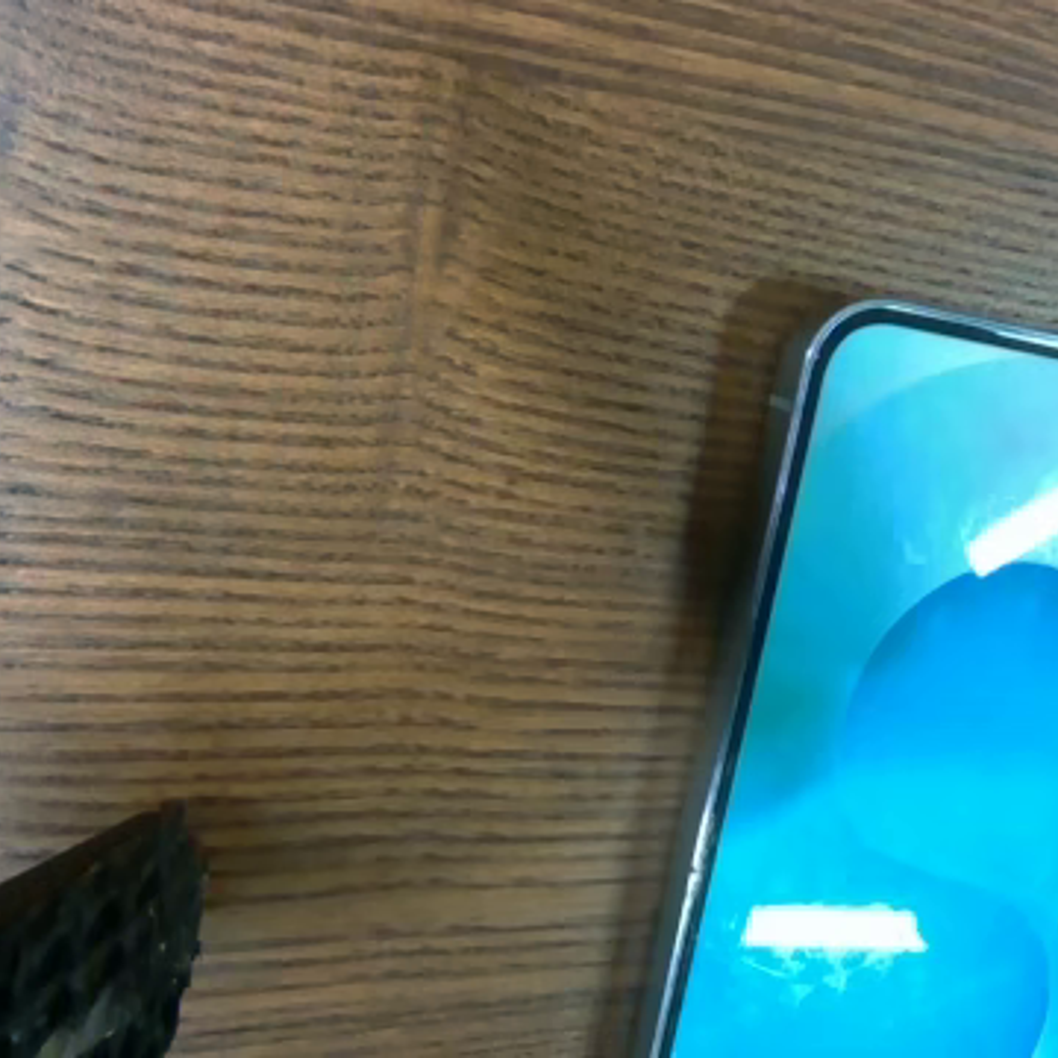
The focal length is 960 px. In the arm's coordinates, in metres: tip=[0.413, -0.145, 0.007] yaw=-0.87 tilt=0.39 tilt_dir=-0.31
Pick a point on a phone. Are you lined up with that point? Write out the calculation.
Phone: at (1027, 471)
Going straight down, the gripper lands at: (600, 781)
Gap right in the image ≈ 0.050 m
Gap up in the image ≈ 0.035 m
Image right, in the arm's axes = (cos(yaw), sin(yaw)) = (cos(-0.87), sin(-0.87)) = (0.645, -0.764)
Image up, in the arm's axes = (-sin(yaw), cos(yaw)) = (0.764, 0.645)
Move = gap right × image right + gap up × image up = 0.050 × (0.645, -0.764) + 0.035 × (0.764, 0.645) = (0.059, -0.016) m
Target = tip + move = (0.413, -0.145) + (0.059, -0.016) = (0.472, -0.161) m
Length of the move = √(0.059² + (-0.016)²) = 0.061 m
Lined up (within 0.02 m)? 0.061 ≥ 0.02, so no
